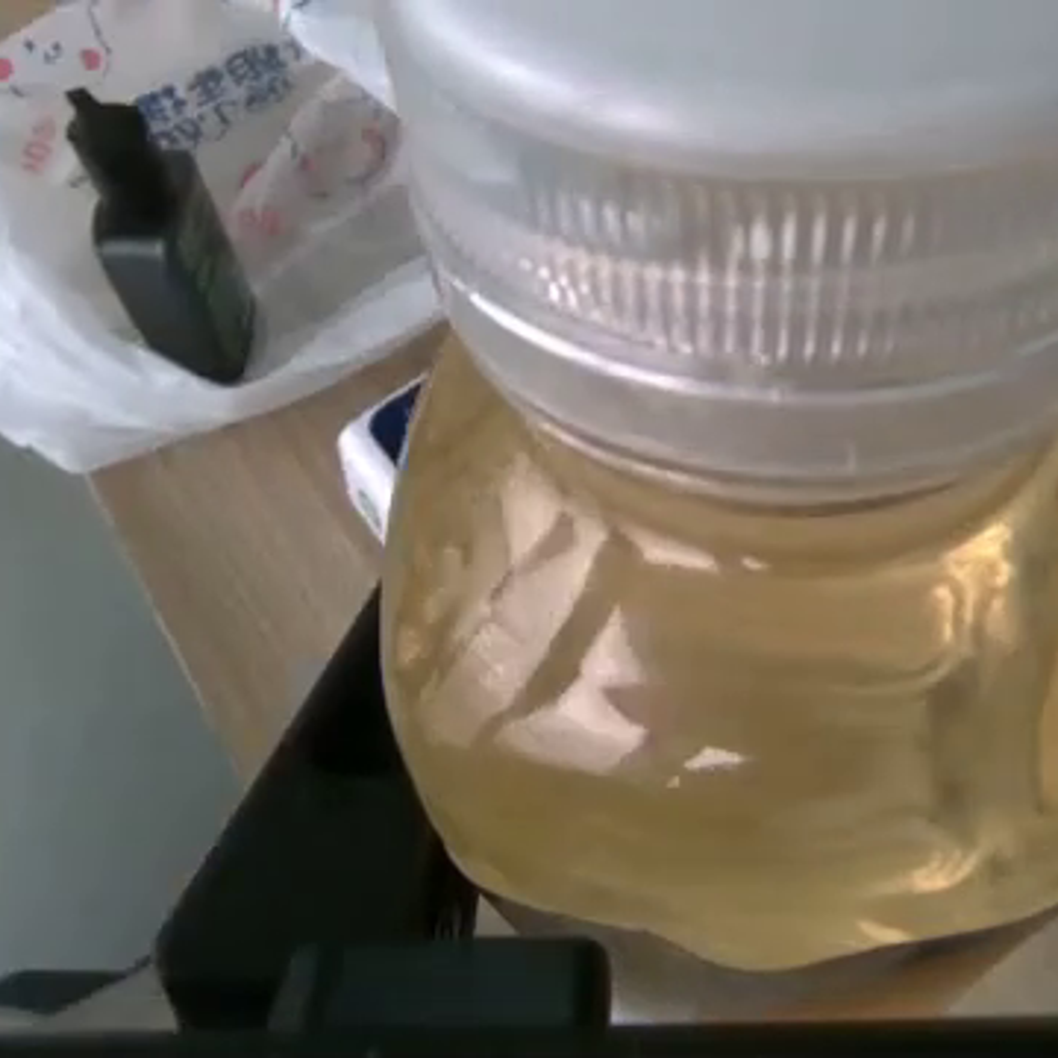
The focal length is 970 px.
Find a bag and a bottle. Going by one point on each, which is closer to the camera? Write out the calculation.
Bag: pixel (286, 130), depth ≈ 57.6 cm
Bottle: pixel (160, 239), depth ≈ 41.2 cm
Depths: 41.2 < 57.6
Closer: bottle
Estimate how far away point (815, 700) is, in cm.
7.2
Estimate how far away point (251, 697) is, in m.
0.408
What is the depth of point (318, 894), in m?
0.070
